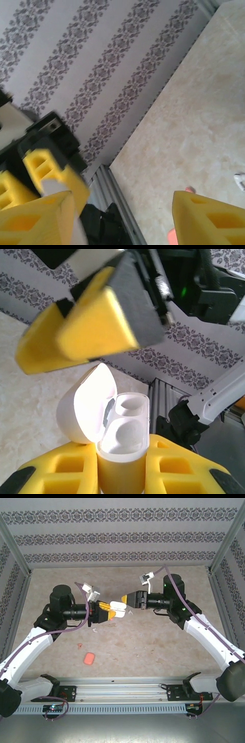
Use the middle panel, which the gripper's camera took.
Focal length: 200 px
For this image, determine the depth of point (228, 313).
a) 24 centimetres
b) 33 centimetres
Answer: a) 24 centimetres
For this image, determine the depth of point (131, 474).
a) 4 centimetres
b) 7 centimetres
Answer: b) 7 centimetres
For this image, determine the depth of point (93, 308).
a) 10 centimetres
b) 18 centimetres
Answer: a) 10 centimetres
For this image, determine the depth of the white charging case seen at (123, 439).
a) 8 centimetres
b) 17 centimetres
c) 34 centimetres
d) 69 centimetres
Answer: a) 8 centimetres
For this image, determine the depth of point (220, 369).
a) 75 centimetres
b) 118 centimetres
Answer: a) 75 centimetres
For this image, determine the depth of point (213, 327).
a) 68 centimetres
b) 138 centimetres
c) 33 centimetres
Answer: a) 68 centimetres
How far is point (16, 435) from where the picture was taken?
a) 86 centimetres
b) 40 centimetres
Answer: b) 40 centimetres
